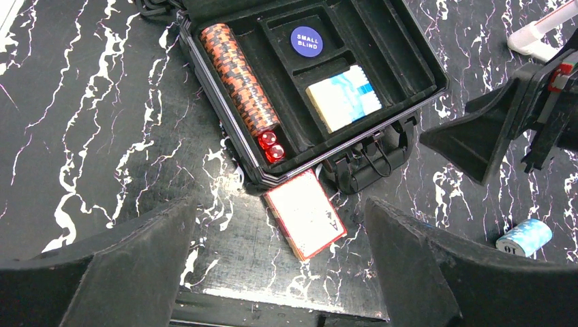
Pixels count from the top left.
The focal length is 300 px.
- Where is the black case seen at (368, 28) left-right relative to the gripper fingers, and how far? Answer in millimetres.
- Roughly 126 mm right for the black case seen at (368, 28).
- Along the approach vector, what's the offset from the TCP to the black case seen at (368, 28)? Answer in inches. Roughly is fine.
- Estimated 14 in.
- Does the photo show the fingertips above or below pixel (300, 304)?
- In the photo, the fingertips are above pixel (300, 304).
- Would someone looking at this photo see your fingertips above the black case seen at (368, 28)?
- No.
